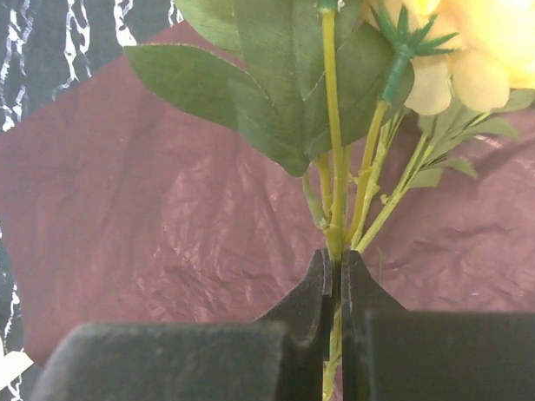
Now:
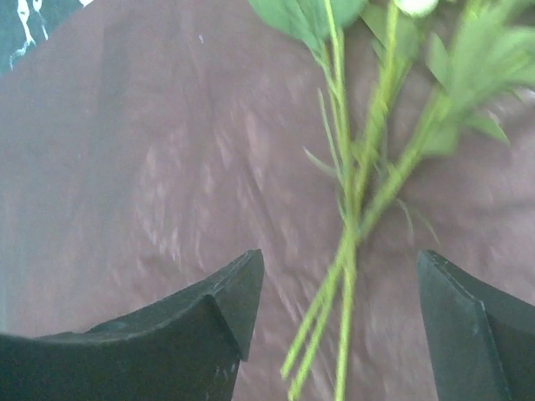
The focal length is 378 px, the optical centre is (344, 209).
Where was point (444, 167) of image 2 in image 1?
[425, 198]
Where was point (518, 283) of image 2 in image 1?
[482, 289]
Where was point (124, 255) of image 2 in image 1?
[148, 265]
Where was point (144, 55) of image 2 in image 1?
hidden
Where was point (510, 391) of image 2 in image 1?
on the gripper
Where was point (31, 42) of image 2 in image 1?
[75, 78]
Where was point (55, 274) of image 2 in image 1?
[80, 281]
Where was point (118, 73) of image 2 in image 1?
[153, 109]
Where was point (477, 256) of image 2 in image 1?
[450, 268]
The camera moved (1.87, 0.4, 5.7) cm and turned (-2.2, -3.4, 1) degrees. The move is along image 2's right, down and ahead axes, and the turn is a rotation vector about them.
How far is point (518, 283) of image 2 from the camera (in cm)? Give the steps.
Match in image 1: (482, 289)
Lens distortion: small
With the camera's turn undone = (482, 289) rotated by (2.2, 3.4, -1) degrees = (508, 273)
Parallax in x = 508 - 518 = -10 px
Pixels from centre = 508 - 344 = 164 px
Depth = (focal length * move right - pixels from centre * move ahead) / parallax = (378 * 1.87 - 164 * 5.7) / (-10) = (706.86 - 934.8) / (-10) = -227.94 / (-10) = 22.8 cm
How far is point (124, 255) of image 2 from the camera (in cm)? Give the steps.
Match in image 1: (148, 265)
Lens distortion: small
With the camera's turn undone = (148, 265) rotated by (2.2, 3.4, -1) degrees = (177, 252)
Parallax in x = 177 - 124 = 53 px
Pixels from centre = 177 - 344 = -167 px
Depth = (focal length * move right - pixels from centre * move ahead) / parallax = (378 * 1.87 - (-167) * 5.7) / 53 = (706.86 - (-951.9)) / 53 = 1658.76 / 53 = 31.3 cm
